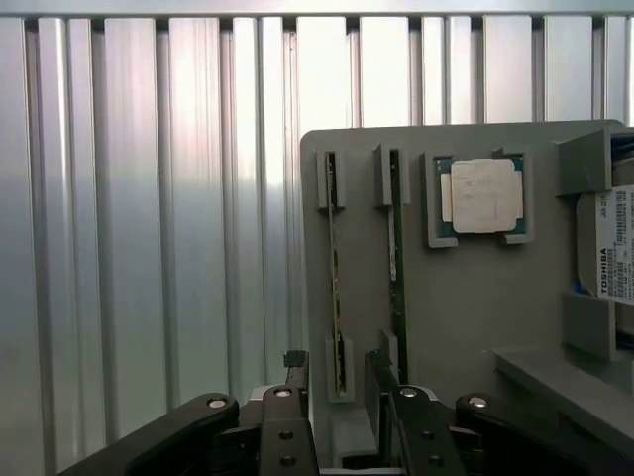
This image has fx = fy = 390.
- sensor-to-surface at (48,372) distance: 24.5 cm.
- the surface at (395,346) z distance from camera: 22.4 cm.
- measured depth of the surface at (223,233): 24.7 cm.
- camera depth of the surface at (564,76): 25.0 cm.
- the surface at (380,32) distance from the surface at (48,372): 30.3 cm.
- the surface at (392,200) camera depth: 22.3 cm.
